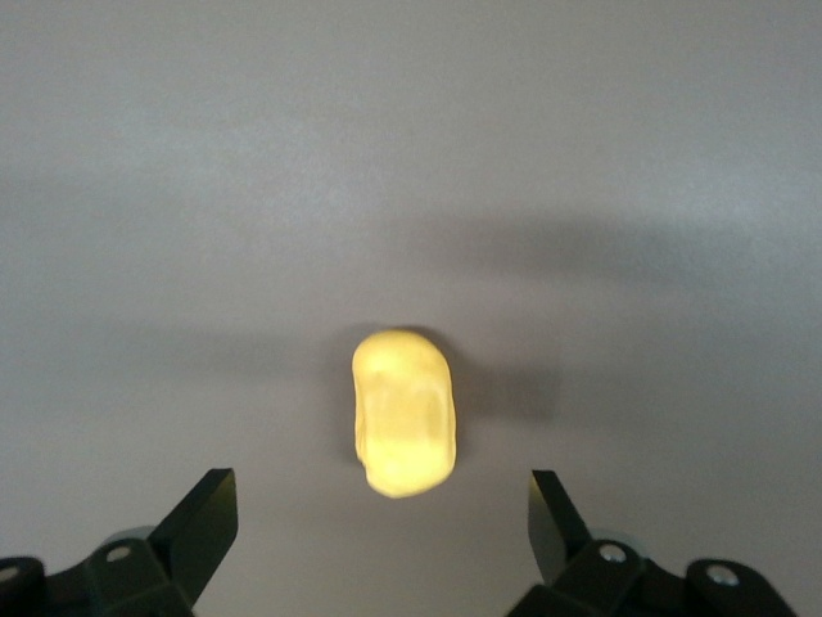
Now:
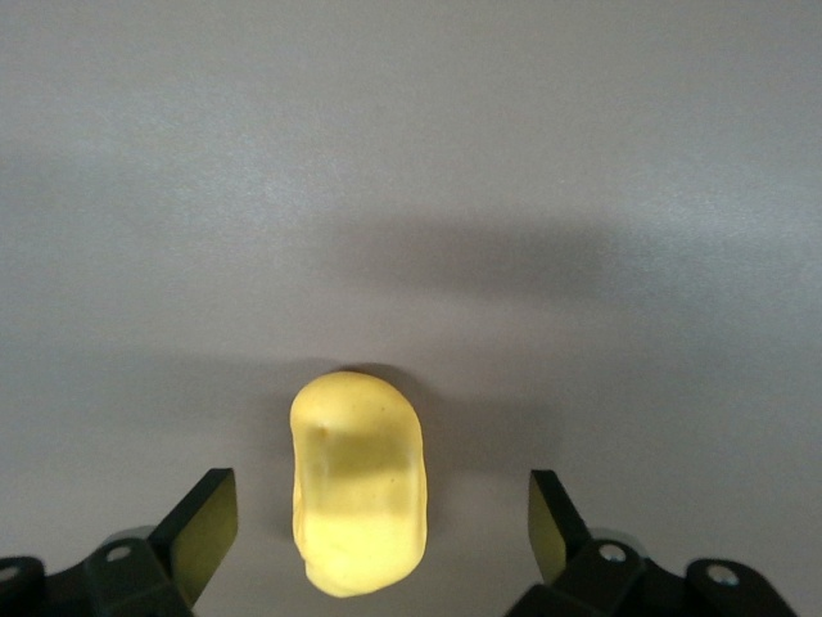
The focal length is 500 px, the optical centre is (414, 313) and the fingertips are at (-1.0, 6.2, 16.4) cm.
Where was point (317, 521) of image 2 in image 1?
[375, 440]
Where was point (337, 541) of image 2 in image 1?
[390, 450]
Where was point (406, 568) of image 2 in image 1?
[442, 476]
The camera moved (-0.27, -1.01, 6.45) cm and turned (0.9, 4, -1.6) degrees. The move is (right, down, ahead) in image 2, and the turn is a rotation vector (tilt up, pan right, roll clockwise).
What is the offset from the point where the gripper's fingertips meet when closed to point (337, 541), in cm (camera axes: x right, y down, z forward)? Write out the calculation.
In image 1: (390, 450)
Lens distortion: small
Corrected for the turn = (390, 450) rotated by (-0.9, -4, 1.6) degrees = (351, 458)
Shift in y = 458 - 541 = -83 px
Pixels from centre = 458 - 313 = 145 px
Depth = (focal length · move down - pixels from centre · move ahead) / shift = (500 · (-1.01) - 145 · 6.45) / (-83) = (-505 - 935.25) / (-83) = -1440.25 / (-83) = 17.4 cm
Right of the camera = (x - centre x) · depth / focal length = (337 - 414) · 17.4 / 500 = -2.7 cm
Down from the camera = (y - centre y) · depth / focal length = (541 - 313) · 17.4 / 500 = 7.9 cm
Offset = (right, down, depth) - fingertips = (-2.7, 7.9, 17.4) - (-1.0, 6.2, 16.4) = (-1.7, 1.7, 1.0) cm
Between the fingers? maybe
